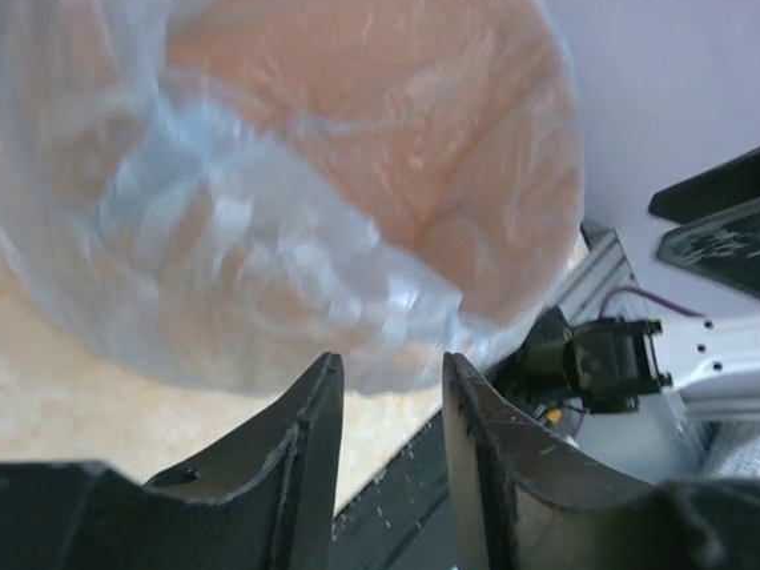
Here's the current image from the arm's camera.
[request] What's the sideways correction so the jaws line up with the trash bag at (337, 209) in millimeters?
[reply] 16 to the left
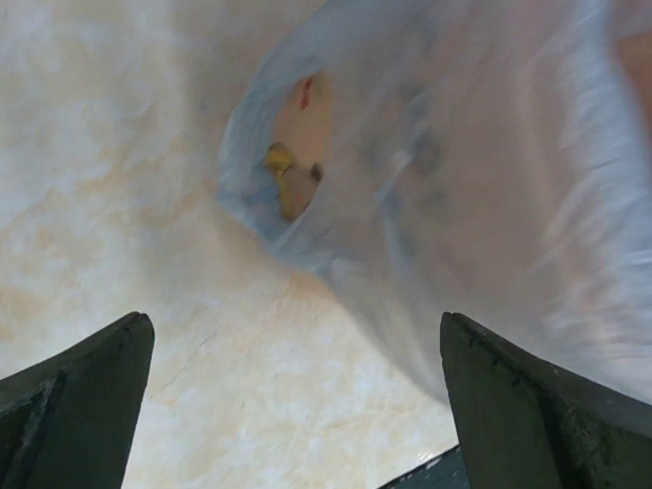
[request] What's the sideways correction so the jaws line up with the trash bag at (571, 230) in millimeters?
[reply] 70 to the right
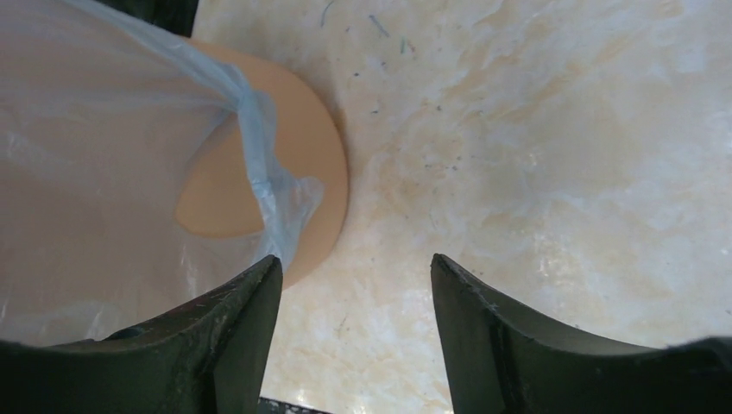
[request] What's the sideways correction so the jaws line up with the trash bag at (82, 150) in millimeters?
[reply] 115 to the left
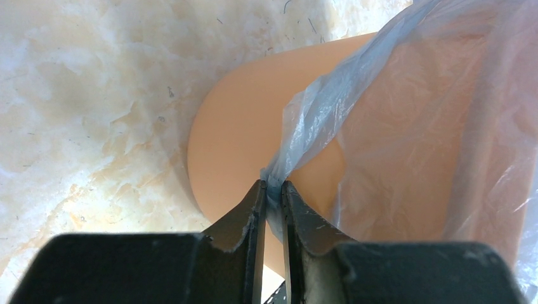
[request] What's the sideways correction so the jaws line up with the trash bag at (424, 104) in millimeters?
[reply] 76 to the right
